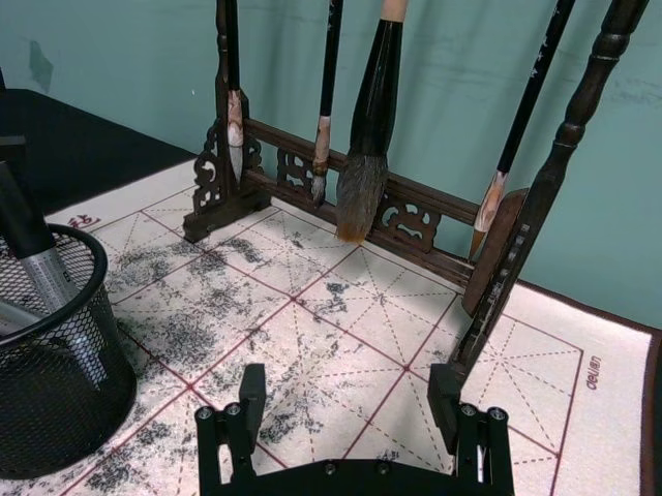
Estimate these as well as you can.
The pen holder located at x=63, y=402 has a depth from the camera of 188 millimetres.
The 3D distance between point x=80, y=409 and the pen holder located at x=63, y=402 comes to 12 millimetres.
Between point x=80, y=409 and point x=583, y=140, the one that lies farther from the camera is point x=583, y=140.
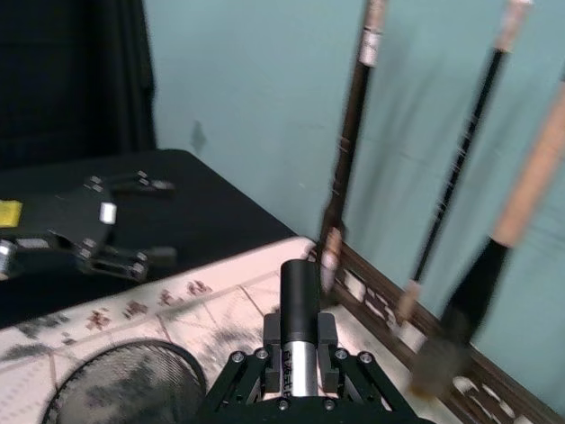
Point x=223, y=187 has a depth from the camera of 756 millimetres.
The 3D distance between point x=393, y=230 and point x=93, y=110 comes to 1044 millimetres.
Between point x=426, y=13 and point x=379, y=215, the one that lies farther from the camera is point x=379, y=215.
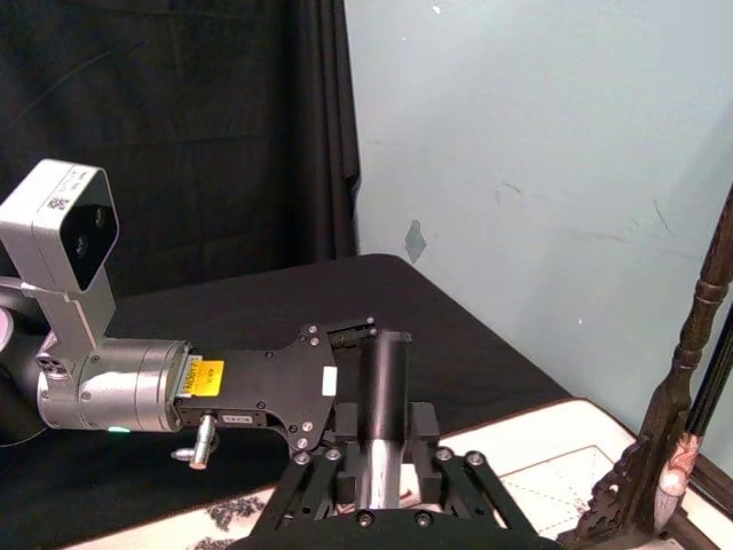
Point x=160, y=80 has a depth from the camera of 747 millimetres.
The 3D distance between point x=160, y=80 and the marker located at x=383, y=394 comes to 779 millimetres.
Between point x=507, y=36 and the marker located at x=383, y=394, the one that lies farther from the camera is point x=507, y=36.
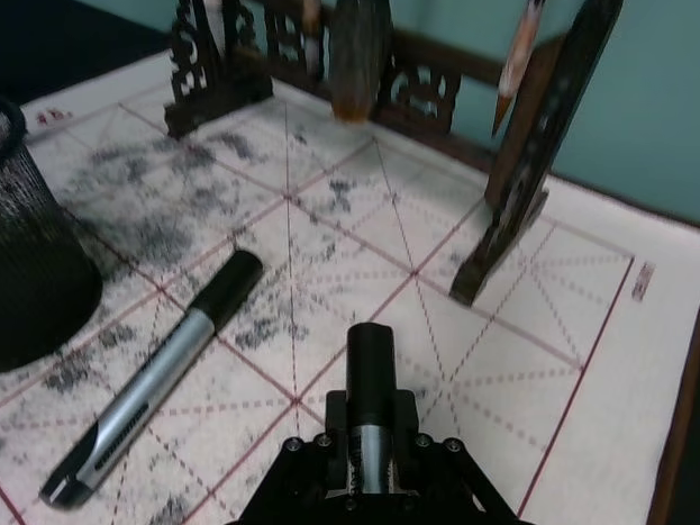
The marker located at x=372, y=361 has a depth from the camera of 156 millimetres.
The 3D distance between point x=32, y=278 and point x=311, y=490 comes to 154 millimetres.
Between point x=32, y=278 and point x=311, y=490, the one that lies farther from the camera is point x=32, y=278.
